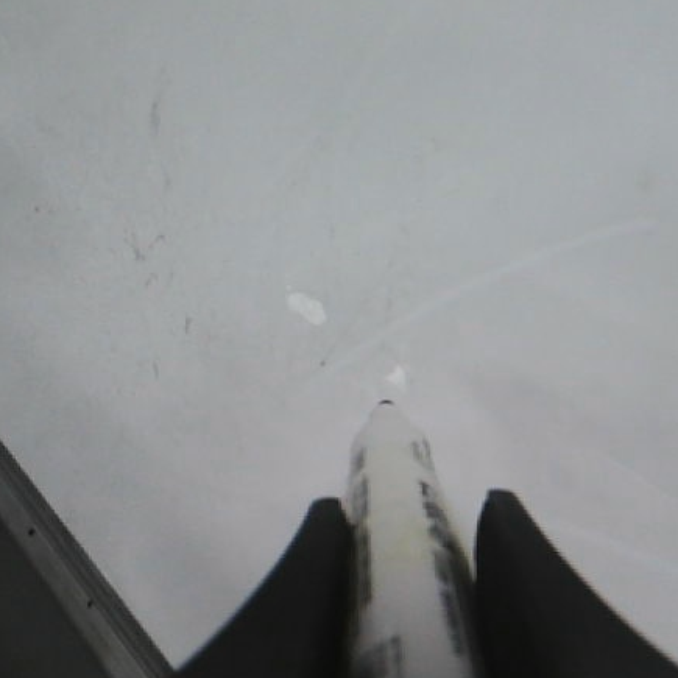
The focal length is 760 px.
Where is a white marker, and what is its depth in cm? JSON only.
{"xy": [415, 660], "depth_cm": 7.9}
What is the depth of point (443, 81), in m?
0.24
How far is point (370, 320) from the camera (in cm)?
23.8
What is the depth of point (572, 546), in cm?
20.0
